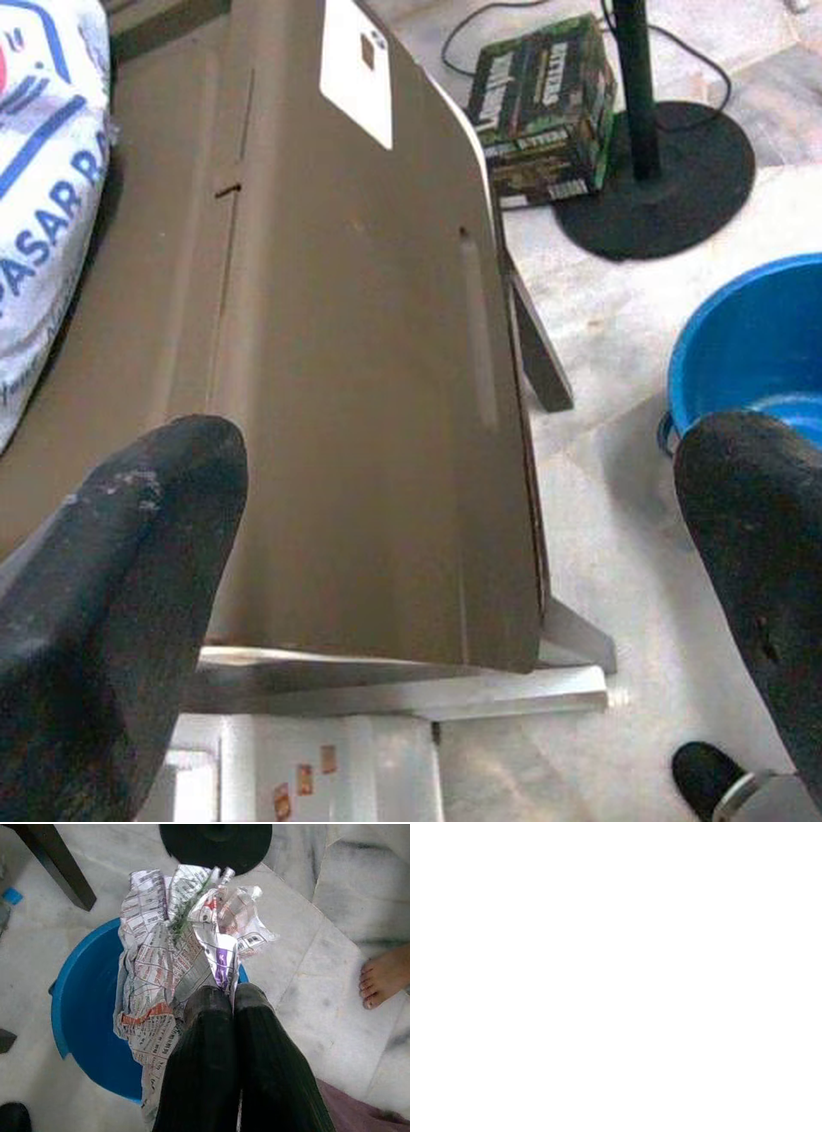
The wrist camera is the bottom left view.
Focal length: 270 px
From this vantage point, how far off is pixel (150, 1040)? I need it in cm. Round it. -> about 13 centimeters
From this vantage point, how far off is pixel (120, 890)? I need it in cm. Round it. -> about 63 centimeters
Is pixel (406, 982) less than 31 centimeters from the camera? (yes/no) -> no
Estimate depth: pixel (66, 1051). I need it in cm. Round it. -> about 34 centimeters
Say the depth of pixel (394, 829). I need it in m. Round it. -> about 0.76 meters
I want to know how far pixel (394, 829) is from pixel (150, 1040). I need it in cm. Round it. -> about 94 centimeters
